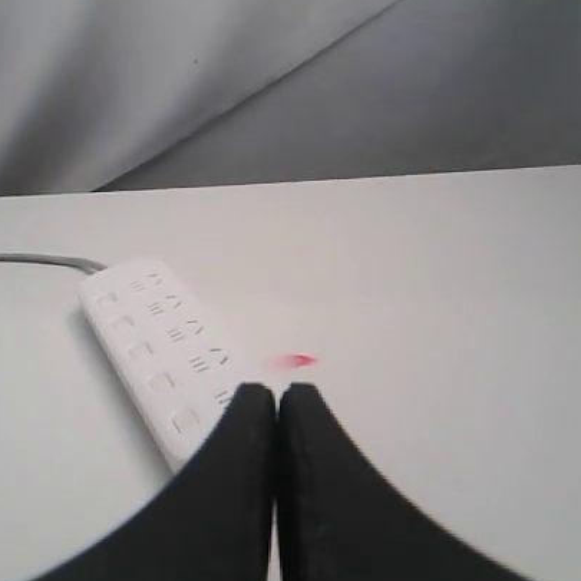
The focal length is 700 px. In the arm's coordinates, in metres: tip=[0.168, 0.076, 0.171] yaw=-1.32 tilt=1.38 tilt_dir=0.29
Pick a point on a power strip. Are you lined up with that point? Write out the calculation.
Power strip: at (161, 355)
Spot straight below the gripper: below the image
Error right in the image ≈ -0.100 m
Error up in the image ≈ 0.273 m
Image right, in the arm's axes = (cos(yaw), sin(yaw)) = (cos(-1.32), sin(-1.32)) = (0.248, -0.969)
Image up, in the arm's axes = (-sin(yaw), cos(yaw)) = (0.969, 0.248)
Move = error right × image right + error up × image up = -0.100 × (0.248, -0.969) + 0.273 × (0.969, 0.248) = (0.240, 0.165) m
Target = tip + move = (0.168, 0.076) + (0.240, 0.165) = (0.408, 0.241) m
Distance to move = √(0.240² + 0.165²) = 0.291 m
Lined up (within 0.02 m)? 0.291 ≥ 0.02, so no
